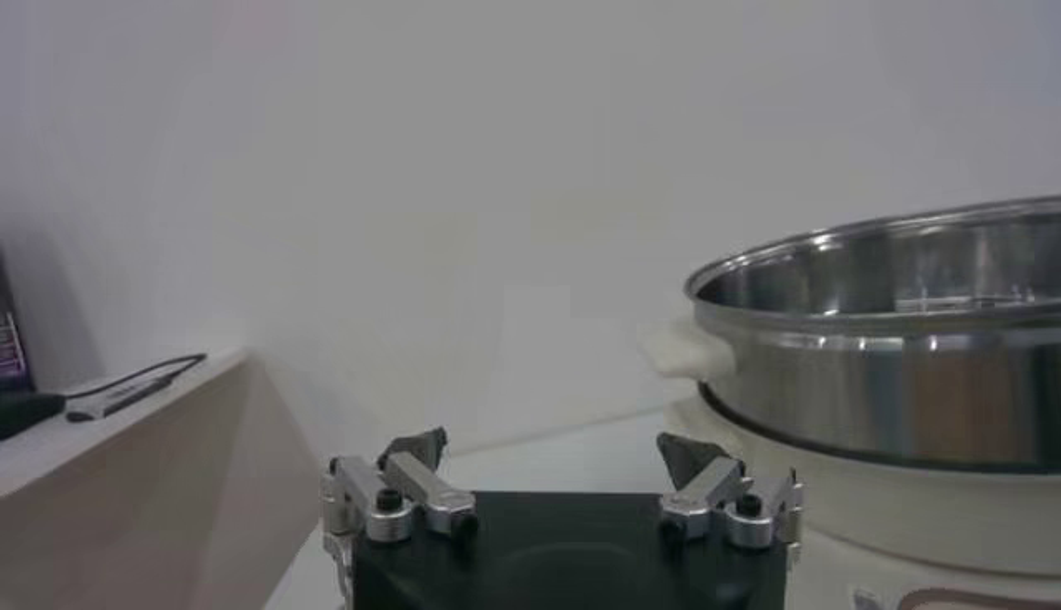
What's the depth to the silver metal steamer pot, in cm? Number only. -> 23.8
